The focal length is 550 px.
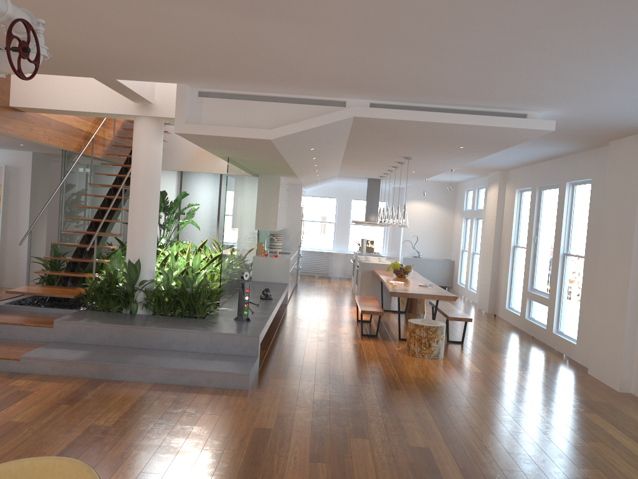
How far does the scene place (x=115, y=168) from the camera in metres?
9.58

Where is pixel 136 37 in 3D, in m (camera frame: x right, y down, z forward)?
(-1.21, -1.34, 3.68)

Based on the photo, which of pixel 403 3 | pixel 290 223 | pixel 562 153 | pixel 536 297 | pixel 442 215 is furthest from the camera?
pixel 442 215

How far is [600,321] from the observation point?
6.27m

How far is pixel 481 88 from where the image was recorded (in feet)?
14.3

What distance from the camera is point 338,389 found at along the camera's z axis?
5200mm

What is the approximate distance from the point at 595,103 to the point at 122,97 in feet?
15.5

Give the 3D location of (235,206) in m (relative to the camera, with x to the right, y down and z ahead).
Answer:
(-1.16, -0.46, 7.69)

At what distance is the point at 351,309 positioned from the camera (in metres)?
9.80

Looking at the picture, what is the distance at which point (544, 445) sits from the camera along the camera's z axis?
4.21 m

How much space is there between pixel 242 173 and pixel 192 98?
118 inches

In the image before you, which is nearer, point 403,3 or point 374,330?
point 403,3

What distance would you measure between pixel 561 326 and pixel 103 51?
673 cm

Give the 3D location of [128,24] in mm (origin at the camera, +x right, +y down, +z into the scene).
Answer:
(-1179, -1329, 3421)

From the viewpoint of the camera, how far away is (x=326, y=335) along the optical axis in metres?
7.50

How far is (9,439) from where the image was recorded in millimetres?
3639

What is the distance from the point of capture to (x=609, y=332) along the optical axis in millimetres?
6063

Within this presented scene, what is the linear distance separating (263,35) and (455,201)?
1156 centimetres

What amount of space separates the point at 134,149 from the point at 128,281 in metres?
1.48

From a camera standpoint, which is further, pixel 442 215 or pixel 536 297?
pixel 442 215

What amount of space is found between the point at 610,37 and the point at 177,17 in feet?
8.05

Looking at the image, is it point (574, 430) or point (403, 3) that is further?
point (574, 430)

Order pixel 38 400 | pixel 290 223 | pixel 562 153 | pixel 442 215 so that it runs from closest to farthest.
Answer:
pixel 38 400, pixel 562 153, pixel 290 223, pixel 442 215
